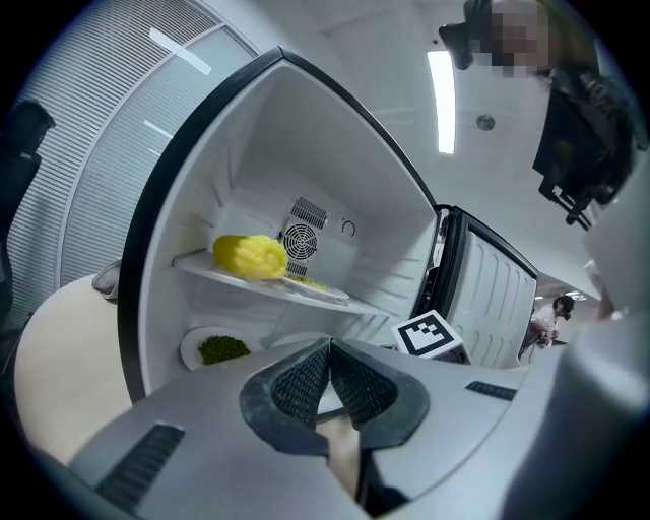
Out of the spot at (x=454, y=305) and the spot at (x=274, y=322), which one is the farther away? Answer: The spot at (x=274, y=322)
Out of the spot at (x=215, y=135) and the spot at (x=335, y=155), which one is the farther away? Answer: The spot at (x=335, y=155)
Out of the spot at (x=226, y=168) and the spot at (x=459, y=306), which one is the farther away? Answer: The spot at (x=459, y=306)
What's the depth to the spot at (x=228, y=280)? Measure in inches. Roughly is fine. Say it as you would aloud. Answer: Five inches
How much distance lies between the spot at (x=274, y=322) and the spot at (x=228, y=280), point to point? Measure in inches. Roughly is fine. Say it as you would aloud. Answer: Ten inches
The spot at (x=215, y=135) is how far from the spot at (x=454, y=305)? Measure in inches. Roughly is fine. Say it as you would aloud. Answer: Seventeen inches
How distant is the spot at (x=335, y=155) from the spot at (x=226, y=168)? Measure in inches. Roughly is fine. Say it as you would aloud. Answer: Seven inches
